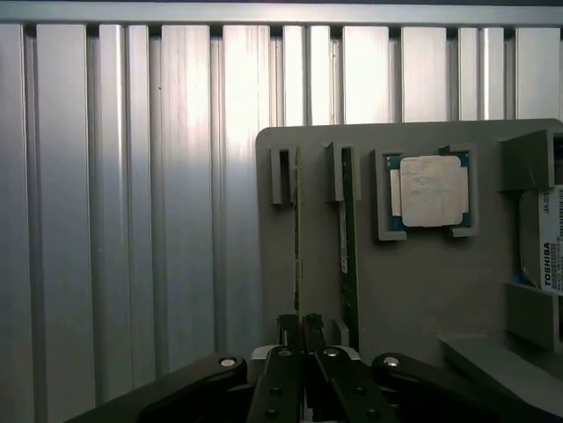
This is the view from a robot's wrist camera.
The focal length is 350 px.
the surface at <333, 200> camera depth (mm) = 203
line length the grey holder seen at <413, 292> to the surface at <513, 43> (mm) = 184
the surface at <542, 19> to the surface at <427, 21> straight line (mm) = 80
